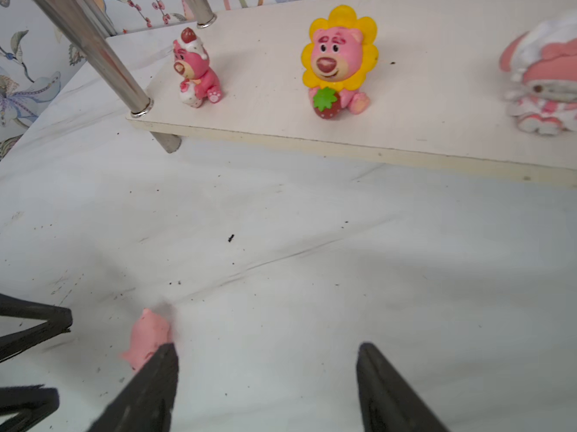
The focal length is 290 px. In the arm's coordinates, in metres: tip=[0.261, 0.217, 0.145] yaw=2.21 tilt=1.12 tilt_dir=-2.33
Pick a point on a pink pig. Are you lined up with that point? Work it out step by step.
Pink pig: at (152, 328)
Spot straight below the gripper: (328, 388)
Gap right in the picture ~ -0.135 m
Gap up in the picture ~ 0.042 m
Picture right, in the arm's axes = (cos(yaw), sin(yaw)) = (cos(2.21), sin(2.21)) = (-0.597, 0.803)
Picture up, in the arm's axes = (-sin(yaw), cos(yaw)) = (-0.803, -0.597)
Move = gap right * picture right + gap up * picture up = -0.135 * (-0.597, 0.803) + 0.042 * (-0.803, -0.597) = (0.047, -0.133) m
Goal = tip + move = (0.261, 0.217) + (0.047, -0.133) = (0.308, 0.084) m
Length of the move = sqrt(0.047**2 + (-0.133)**2) = 0.141 m
Lined up (within 0.02 m)? 0.141 >= 0.02, so no
